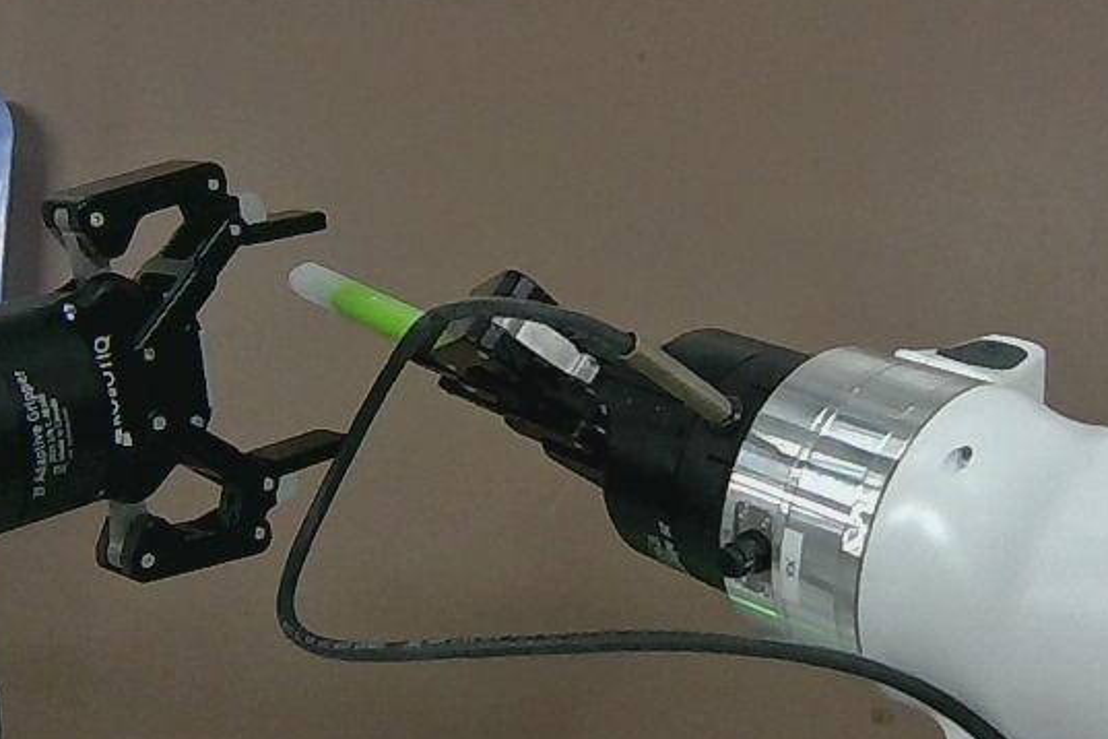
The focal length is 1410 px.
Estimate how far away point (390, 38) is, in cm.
90.8
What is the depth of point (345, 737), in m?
0.845
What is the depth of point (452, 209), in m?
0.892
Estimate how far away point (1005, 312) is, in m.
0.889
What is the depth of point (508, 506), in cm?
86.3
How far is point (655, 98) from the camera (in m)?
0.903
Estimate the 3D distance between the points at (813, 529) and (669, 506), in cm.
5.8
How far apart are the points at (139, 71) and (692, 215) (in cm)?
36.3
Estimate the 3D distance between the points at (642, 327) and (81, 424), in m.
0.460
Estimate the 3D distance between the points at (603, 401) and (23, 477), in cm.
19.0
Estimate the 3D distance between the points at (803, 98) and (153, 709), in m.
0.547
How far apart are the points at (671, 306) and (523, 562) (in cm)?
18.3
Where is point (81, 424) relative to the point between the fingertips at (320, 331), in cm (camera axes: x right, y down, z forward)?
-5.2, 3.0, -11.8
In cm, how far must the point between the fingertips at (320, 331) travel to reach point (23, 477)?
15.3
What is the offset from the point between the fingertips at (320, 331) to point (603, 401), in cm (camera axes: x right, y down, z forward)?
12.1, 2.0, -15.4
